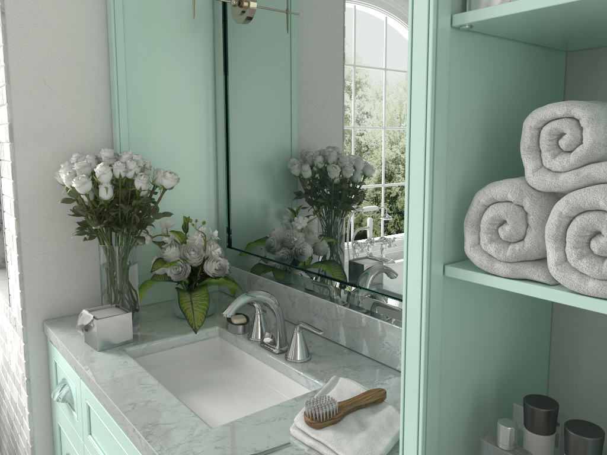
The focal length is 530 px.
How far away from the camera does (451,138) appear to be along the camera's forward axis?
2.91ft

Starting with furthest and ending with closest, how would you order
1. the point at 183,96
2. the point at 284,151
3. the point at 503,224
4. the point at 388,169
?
the point at 183,96, the point at 284,151, the point at 388,169, the point at 503,224

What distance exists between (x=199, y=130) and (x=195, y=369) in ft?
3.23

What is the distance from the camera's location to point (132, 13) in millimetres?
2008

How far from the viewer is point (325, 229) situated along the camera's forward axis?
1760 mm

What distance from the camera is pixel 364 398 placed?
126 cm

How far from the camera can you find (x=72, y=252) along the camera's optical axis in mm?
2007

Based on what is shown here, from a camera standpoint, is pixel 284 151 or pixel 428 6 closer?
pixel 428 6

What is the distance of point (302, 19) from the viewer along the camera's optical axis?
1.77 m

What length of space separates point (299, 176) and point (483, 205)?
106 centimetres

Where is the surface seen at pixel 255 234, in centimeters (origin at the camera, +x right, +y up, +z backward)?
(-19, -12, -210)

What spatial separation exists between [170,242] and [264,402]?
71 centimetres

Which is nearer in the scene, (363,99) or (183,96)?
(363,99)

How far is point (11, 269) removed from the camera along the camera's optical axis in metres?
2.01

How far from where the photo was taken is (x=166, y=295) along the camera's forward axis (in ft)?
7.22

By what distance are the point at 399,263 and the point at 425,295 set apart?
2.06 ft

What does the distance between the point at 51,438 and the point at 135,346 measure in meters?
0.68

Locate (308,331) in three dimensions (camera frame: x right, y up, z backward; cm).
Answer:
(2, -44, -185)

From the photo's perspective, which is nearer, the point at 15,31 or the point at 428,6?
the point at 428,6

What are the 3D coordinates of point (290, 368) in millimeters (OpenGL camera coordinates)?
(-38, -485, -1565)

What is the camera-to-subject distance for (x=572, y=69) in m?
1.09

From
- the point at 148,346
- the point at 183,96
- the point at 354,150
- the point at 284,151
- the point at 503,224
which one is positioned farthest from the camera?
the point at 183,96

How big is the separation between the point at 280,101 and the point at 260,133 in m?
0.18
